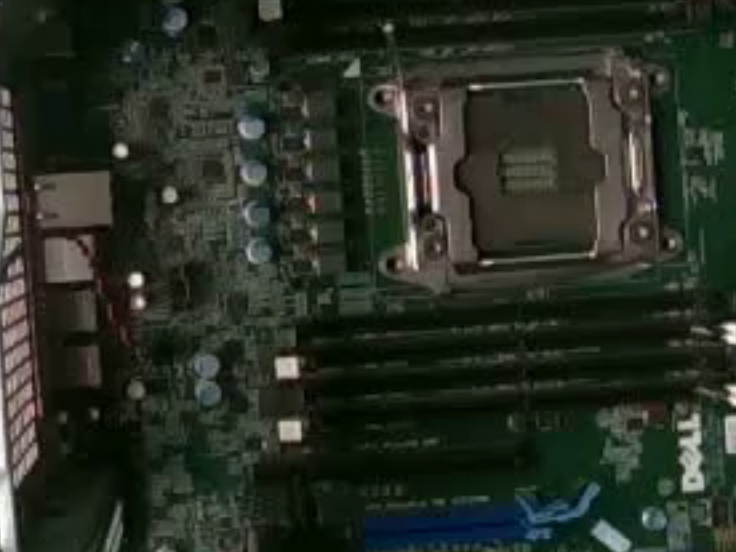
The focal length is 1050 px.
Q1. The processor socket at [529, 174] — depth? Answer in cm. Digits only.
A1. 35.9

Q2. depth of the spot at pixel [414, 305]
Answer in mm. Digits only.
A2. 359

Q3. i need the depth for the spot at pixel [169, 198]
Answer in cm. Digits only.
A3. 33.6

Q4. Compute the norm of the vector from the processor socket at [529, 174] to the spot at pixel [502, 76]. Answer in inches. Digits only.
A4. 1.3

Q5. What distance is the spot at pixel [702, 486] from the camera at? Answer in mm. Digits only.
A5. 378

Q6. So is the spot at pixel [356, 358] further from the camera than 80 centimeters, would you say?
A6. No

